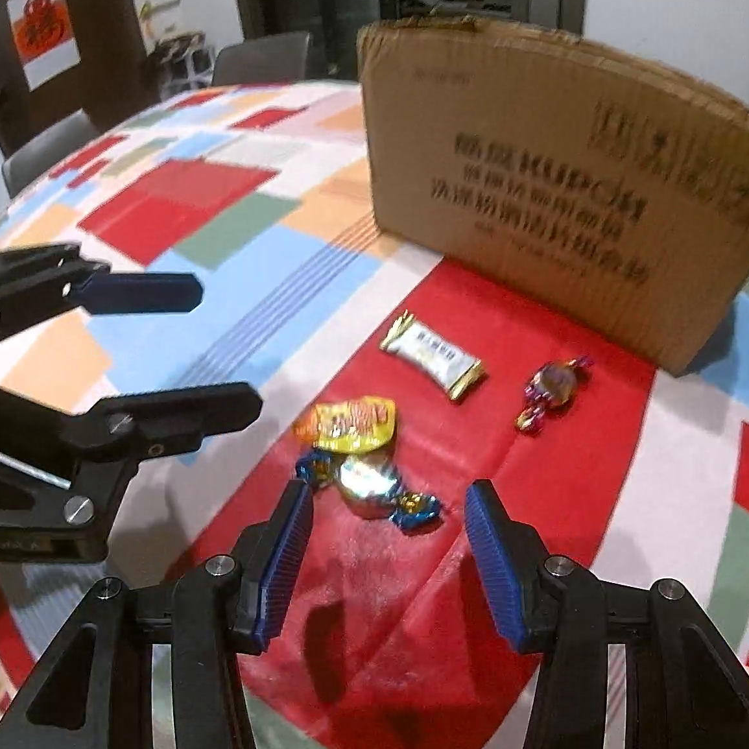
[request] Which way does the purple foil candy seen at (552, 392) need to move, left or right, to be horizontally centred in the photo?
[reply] left
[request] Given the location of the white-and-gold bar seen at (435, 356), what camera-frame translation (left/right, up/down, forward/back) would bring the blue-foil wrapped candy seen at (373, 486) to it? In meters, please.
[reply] right 0.030, up 0.055, forward 0.042
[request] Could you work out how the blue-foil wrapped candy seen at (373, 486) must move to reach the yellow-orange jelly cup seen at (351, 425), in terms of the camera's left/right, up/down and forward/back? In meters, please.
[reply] left 0.010, up 0.024, forward 0.014
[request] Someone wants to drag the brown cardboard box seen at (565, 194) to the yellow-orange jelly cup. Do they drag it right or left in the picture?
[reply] left
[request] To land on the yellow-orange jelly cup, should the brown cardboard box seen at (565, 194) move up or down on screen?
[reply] down
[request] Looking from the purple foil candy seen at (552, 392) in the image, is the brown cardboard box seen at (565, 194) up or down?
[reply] up
